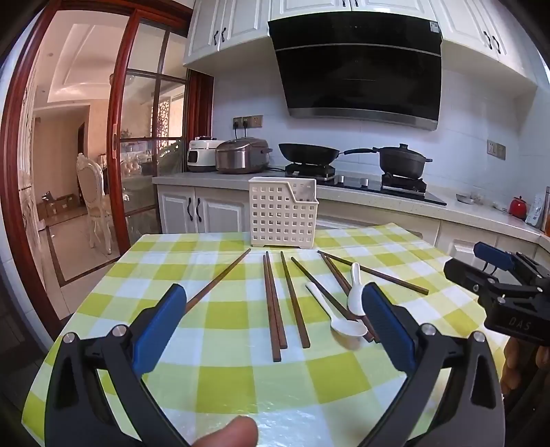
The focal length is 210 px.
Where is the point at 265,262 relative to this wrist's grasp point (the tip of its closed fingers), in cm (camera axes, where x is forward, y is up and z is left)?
(27.6, -3.4, 1.6)

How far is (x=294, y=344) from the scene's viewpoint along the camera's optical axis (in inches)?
8.49

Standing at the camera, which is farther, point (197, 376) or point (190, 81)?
point (190, 81)

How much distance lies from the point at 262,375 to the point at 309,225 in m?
0.329

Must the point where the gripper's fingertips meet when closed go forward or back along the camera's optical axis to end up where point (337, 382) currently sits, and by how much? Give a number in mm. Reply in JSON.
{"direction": "forward", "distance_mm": 32}

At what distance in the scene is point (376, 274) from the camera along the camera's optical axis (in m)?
0.356

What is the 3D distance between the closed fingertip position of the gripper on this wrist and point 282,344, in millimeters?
129

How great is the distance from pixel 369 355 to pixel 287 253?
0.932 ft

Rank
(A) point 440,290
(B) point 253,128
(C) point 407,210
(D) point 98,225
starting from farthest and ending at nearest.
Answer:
(D) point 98,225 → (B) point 253,128 → (C) point 407,210 → (A) point 440,290

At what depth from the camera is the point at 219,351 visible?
200mm

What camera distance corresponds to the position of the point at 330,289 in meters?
0.322

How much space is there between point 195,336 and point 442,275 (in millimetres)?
469

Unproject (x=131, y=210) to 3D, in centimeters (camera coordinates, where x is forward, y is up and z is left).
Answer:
(122.6, 10.9, 98.7)

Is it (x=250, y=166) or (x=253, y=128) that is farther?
(x=253, y=128)

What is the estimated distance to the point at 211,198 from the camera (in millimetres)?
1014

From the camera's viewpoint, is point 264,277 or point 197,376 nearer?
point 197,376

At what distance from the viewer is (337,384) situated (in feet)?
0.526

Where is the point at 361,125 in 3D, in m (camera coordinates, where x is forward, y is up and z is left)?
(1.099, 0.611, -0.529)

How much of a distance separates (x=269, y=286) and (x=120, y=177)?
1.272 meters

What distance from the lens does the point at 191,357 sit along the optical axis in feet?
0.612

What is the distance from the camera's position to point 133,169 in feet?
3.840

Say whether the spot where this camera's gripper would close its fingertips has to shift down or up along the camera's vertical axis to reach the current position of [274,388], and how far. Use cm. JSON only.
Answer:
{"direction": "down", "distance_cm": 12.0}

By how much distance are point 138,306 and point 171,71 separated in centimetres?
171.2

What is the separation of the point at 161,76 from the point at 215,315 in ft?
5.538

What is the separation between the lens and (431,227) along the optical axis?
59.6cm

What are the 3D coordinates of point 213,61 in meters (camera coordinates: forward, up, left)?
(1.116, 1.165, 0.426)

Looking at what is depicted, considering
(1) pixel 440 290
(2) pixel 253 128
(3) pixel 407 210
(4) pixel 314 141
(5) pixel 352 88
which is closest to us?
(1) pixel 440 290
